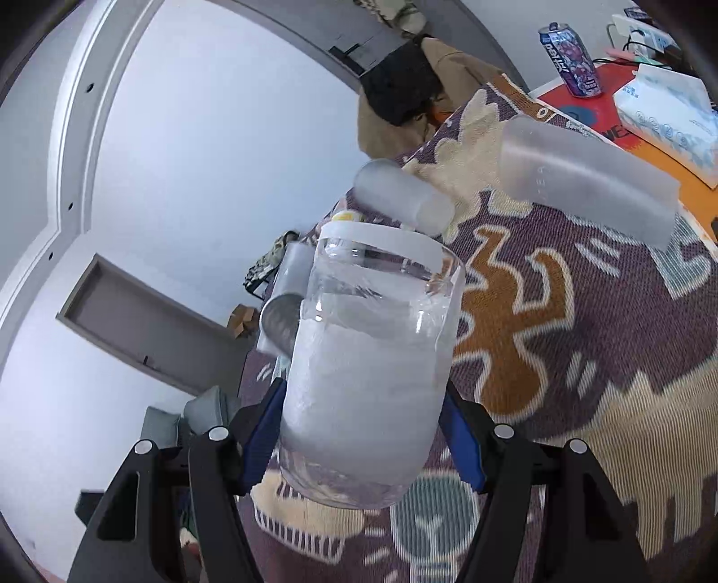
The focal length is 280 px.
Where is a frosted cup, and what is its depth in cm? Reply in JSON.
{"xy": [367, 379], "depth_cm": 8.2}
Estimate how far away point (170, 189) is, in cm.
158.4
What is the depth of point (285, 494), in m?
0.285
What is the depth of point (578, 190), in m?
0.148
